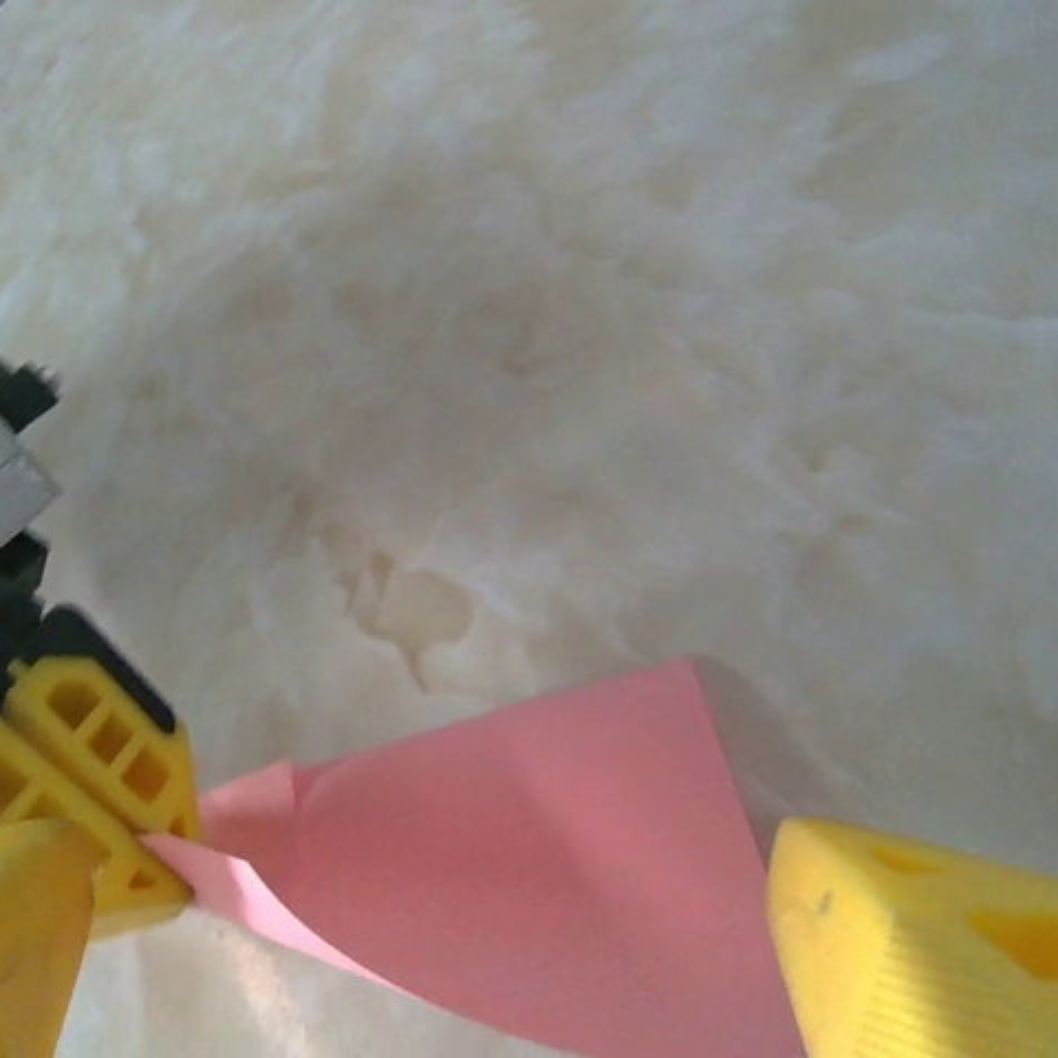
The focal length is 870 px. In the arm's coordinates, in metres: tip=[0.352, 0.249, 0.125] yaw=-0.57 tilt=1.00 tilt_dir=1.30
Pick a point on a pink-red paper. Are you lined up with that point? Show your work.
Pink-red paper: at (541, 865)
Where the gripper would land, going straight down: (649, 924)
Error right in the image ≈ -0.023 m
Error up in the image ≈ 0.013 m
Image right, in the arm's axes = (cos(yaw), sin(yaw)) = (cos(-0.57), sin(-0.57)) = (0.842, -0.540)
Image up, in the arm's axes = (-sin(yaw), cos(yaw)) = (0.540, 0.842)
Move = error right × image right + error up × image up = -0.023 × (0.842, -0.540) + 0.013 × (0.540, 0.842) = (-0.012, 0.023) m
Target = tip + move = (0.352, 0.249) + (-0.012, 0.023) = (0.340, 0.272) m
Length of the move = √((-0.012)² + 0.023²) = 0.026 m
Lined up (within 0.02 m)? 0.026 ≥ 0.02, so no
